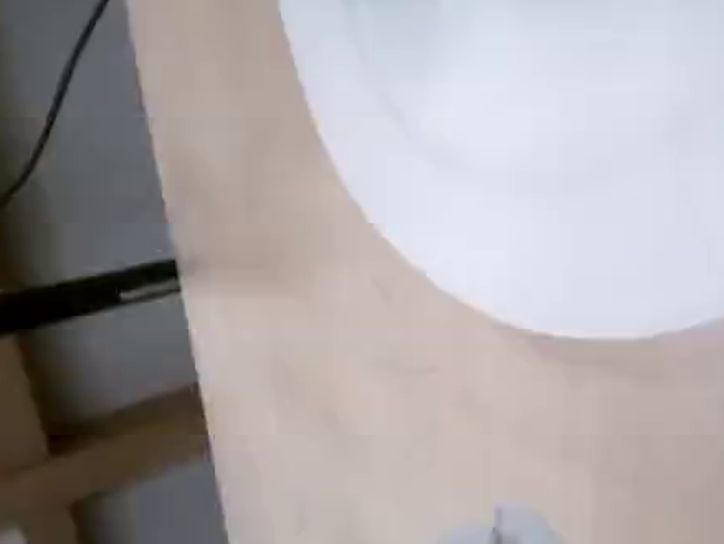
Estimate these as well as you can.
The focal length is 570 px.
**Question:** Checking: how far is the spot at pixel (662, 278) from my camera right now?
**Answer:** 3.1 inches

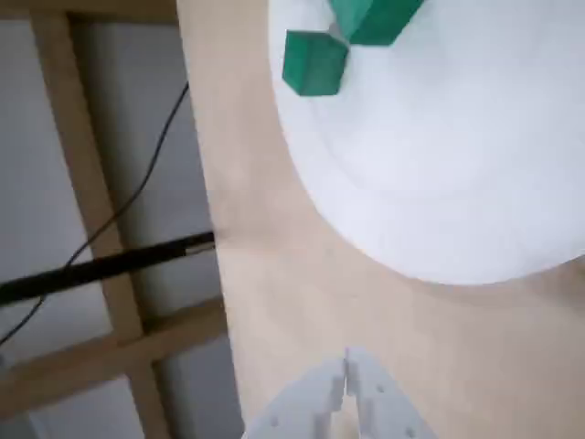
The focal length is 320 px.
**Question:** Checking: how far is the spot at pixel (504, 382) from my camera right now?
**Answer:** 3.4 inches

